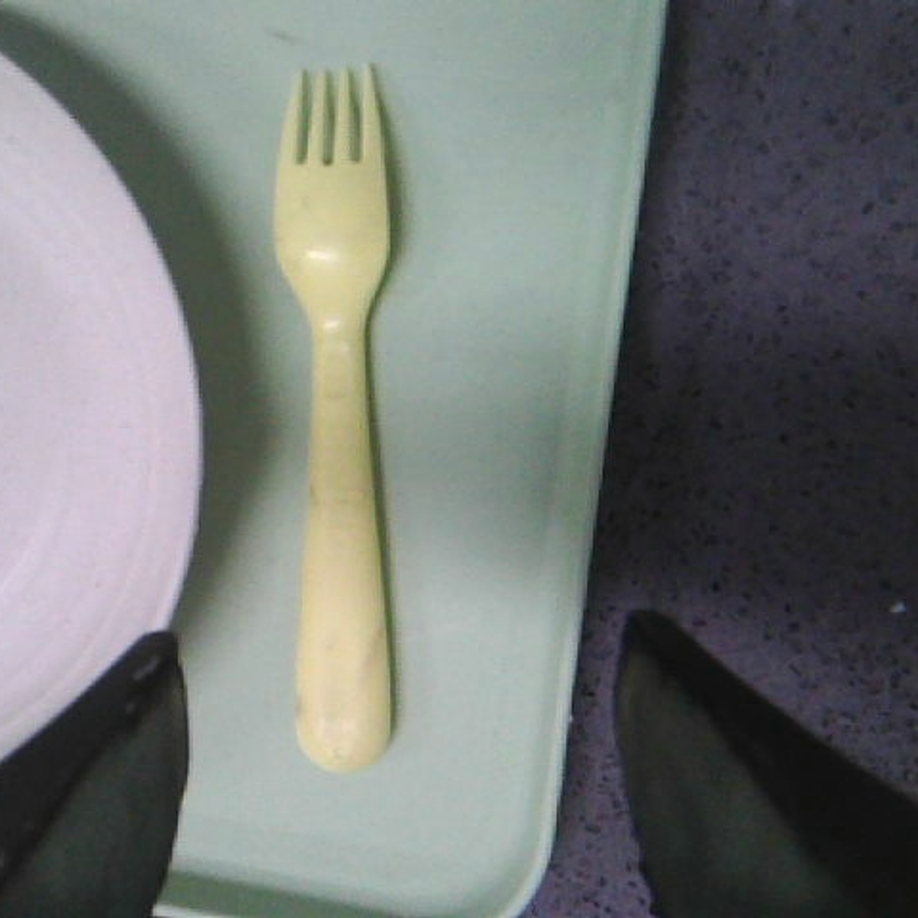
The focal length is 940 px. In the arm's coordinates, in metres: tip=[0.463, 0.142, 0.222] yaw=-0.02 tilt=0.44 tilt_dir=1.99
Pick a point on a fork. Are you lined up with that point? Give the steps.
Fork: pixel (331, 201)
Going straight down, the gripper lands at: (501, 591)
Error right in the image ≈ -0.034 m
Error up in the image ≈ 0.088 m
Image right, in the arm's axes = (cos(yaw), sin(yaw)) = (cos(-0.02), sin(-0.02)) = (1.000, -0.020)
Image up, in the arm's axes = (-sin(yaw), cos(yaw)) = (0.020, 1.000)
Move = error right × image right + error up × image up = -0.034 × (1.000, -0.020) + 0.088 × (0.020, 1.000) = (-0.032, 0.089) m
New position = tip + move = (0.463, 0.142) + (-0.032, 0.089) = (0.431, 0.231) m
Length of the move = √((-0.032)² + 0.089²) = 0.095 m
Lined up (within 0.02 m)? 0.095 ≥ 0.02, so no
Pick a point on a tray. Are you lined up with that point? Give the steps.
Tray: pixel (519, 104)
Going straight down, the gripper lands at: (501, 591)
Error right in the image ≈ 0.008 m
Error up in the image ≈ 0.108 m
Image right, in the arm's axes = (cos(yaw), sin(yaw)) = (cos(-0.02), sin(-0.02)) = (1.000, -0.020)
Image up, in the arm's axes = (-sin(yaw), cos(yaw)) = (0.020, 1.000)
Move = error right × image right + error up × image up = 0.008 × (1.000, -0.020) + 0.108 × (0.020, 1.000) = (0.010, 0.108) m
New position = tip + move = (0.463, 0.142) + (0.010, 0.108) = (0.473, 0.250) m
Length of the move = √(0.010² + 0.108²) = 0.108 m
Lined up (within 0.02 m)? 0.108 ≥ 0.02, so no
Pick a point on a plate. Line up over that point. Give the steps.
Plate: pixel (21, 391)
Going straight down, the gripper lands at: (501, 591)
Error right in the image ≈ -0.109 m
Error up in the image ≈ 0.049 m
Image right, in the arm's axes = (cos(yaw), sin(yaw)) = (cos(-0.02), sin(-0.02)) = (1.000, -0.020)
Image up, in the arm's axes = (-sin(yaw), cos(yaw)) = (0.020, 1.000)
Move = error right × image right + error up × image up = -0.109 × (1.000, -0.020) + 0.049 × (0.020, 1.000) = (-0.108, 0.051) m
New position = tip + move = (0.463, 0.142) + (-0.108, 0.051) = (0.355, 0.193) m
Length of the move = √((-0.108)² + 0.051²) = 0.119 m
Lined up before the move (within 0.02 m)? 0.119 ≥ 0.02, so no
